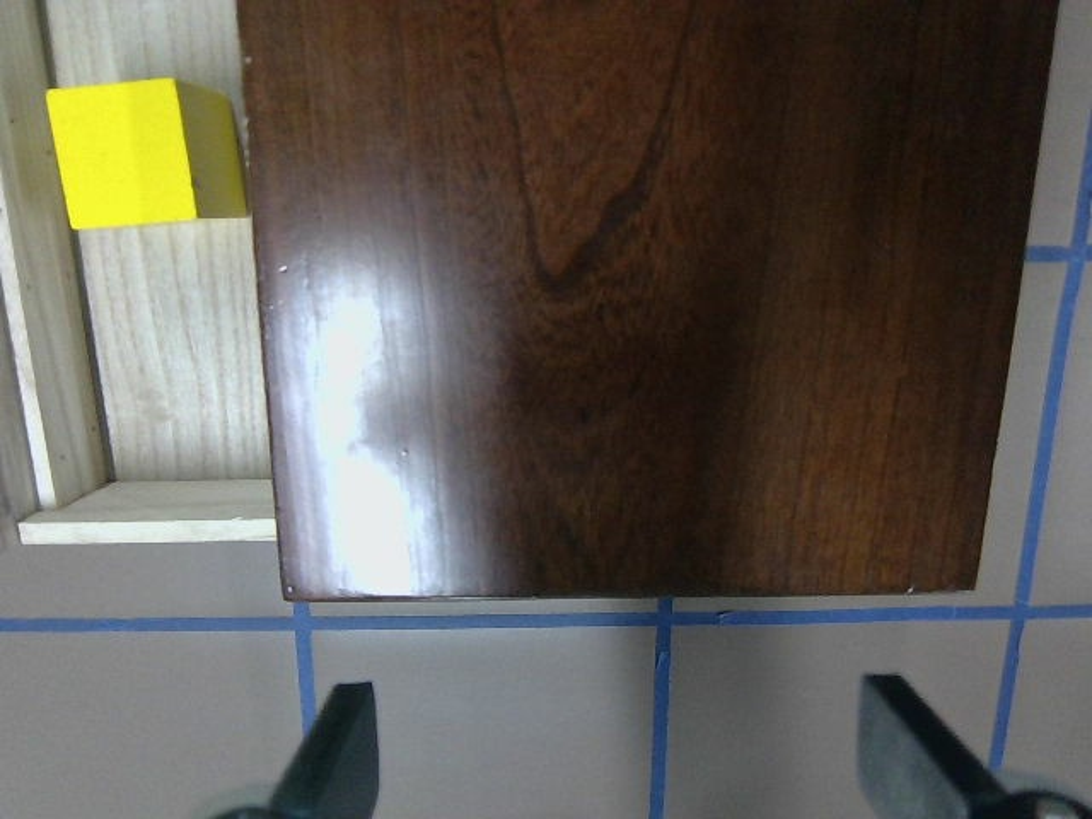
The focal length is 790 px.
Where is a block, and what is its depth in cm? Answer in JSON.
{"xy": [145, 145], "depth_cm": 29.0}
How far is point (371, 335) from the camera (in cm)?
27.0
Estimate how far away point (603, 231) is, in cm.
26.4
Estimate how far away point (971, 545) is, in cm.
29.3
